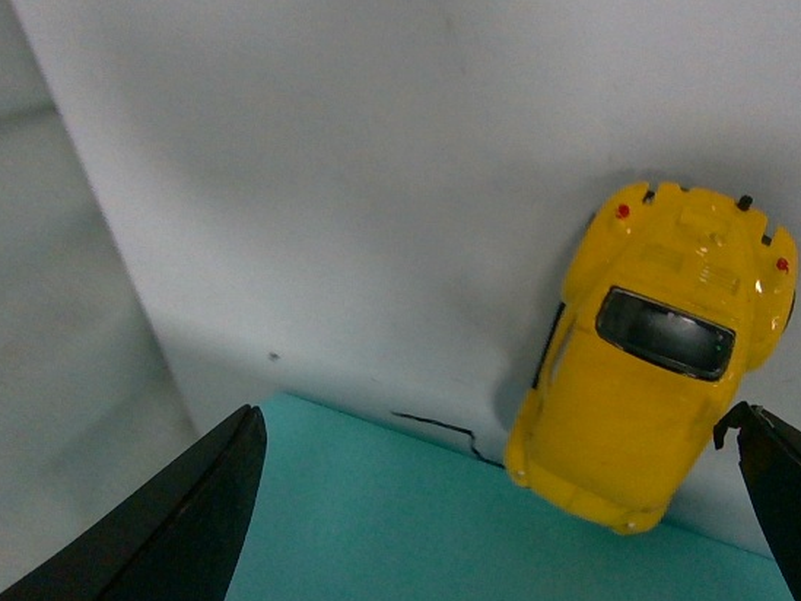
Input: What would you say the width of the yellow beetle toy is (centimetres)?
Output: 3.8
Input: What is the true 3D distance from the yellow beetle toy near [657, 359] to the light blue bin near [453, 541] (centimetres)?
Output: 9.7
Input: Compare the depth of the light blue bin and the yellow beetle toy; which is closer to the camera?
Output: yellow beetle toy
